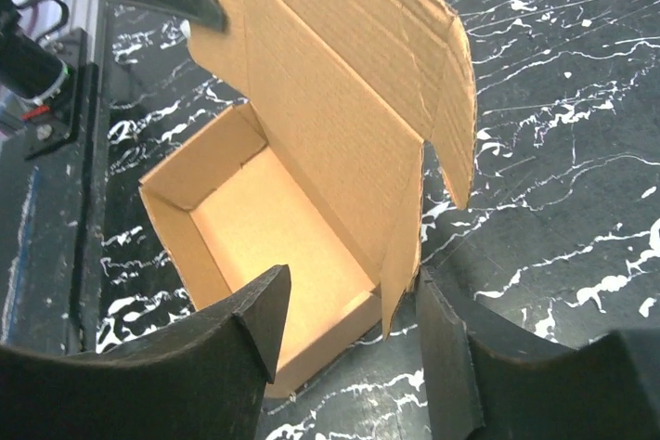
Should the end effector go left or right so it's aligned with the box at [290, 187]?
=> Horizontally, the box at [290, 187] is offset from the gripper to the left.
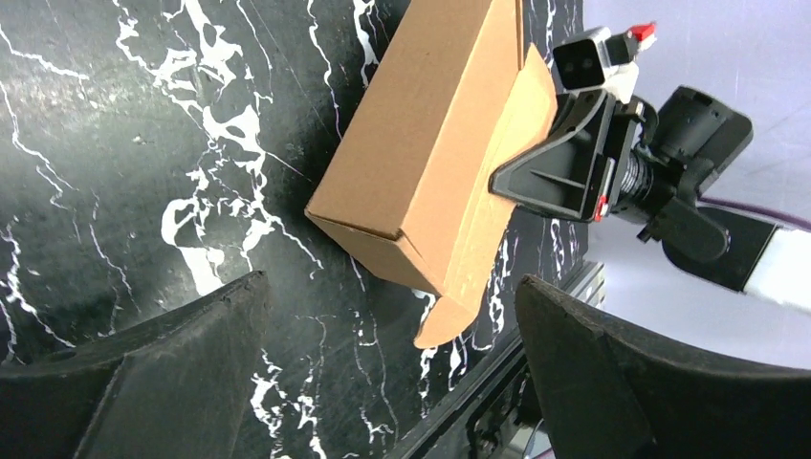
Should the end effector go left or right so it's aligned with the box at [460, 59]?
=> Horizontally, the box at [460, 59] is offset from the gripper to the right.
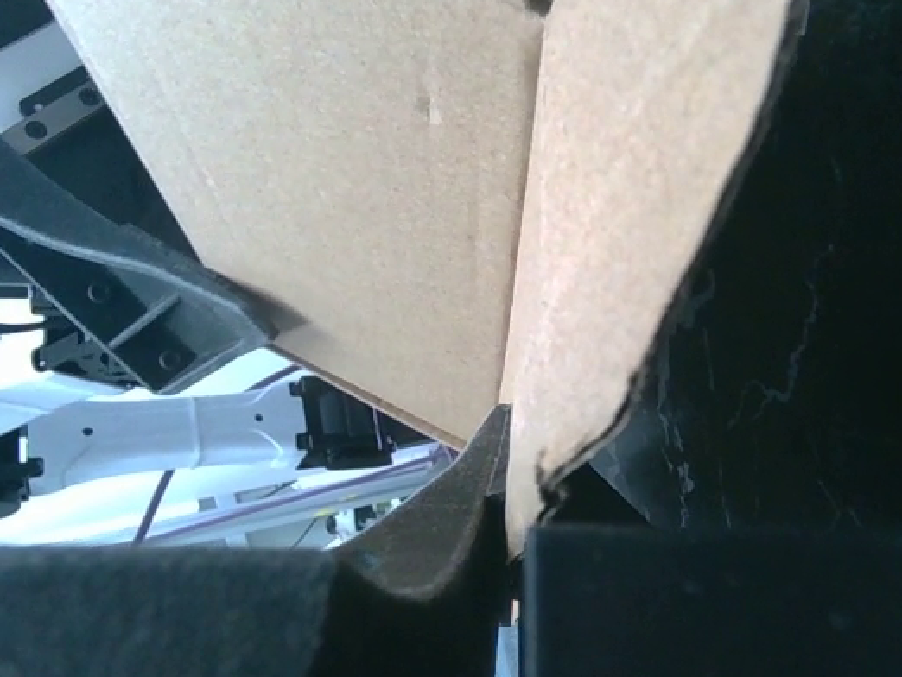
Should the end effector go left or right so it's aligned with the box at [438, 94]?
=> Horizontally, the box at [438, 94] is offset from the gripper to the left.
